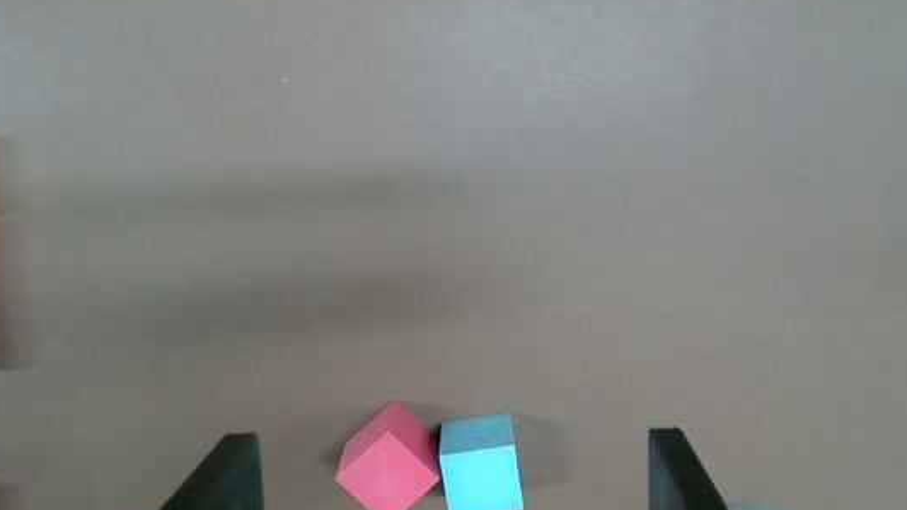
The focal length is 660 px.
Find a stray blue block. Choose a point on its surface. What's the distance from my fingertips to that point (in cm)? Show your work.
Where the fingertips would meet: at (456, 439), depth ≈ 16.4 cm
Stray blue block: at (479, 459), depth ≈ 53.1 cm
Forward = object depth - fingertip depth = 53.1 - 16.4 = 36.7 cm
Right of the fingertips ≈ -0.6 cm
Down from the fingertips ≈ 15.1 cm
Distance = √(forward² + right² + down²) = √(36.7² + (-0.6)² + 15.1²) = 39.7 cm
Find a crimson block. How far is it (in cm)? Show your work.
Location: (387, 468)
Opposite edges: (356, 497), (425, 428)
Size in pixels = √((425 - 356)² + (497 - 428)²) = 98 px
Real size ≈ 7.7 cm
Depth = focal length · real size / size in pixels = 660 · 7.7 / 98 = 51.9 cm
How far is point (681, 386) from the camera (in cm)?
59.3
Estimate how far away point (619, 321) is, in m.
0.580
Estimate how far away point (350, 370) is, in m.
0.569
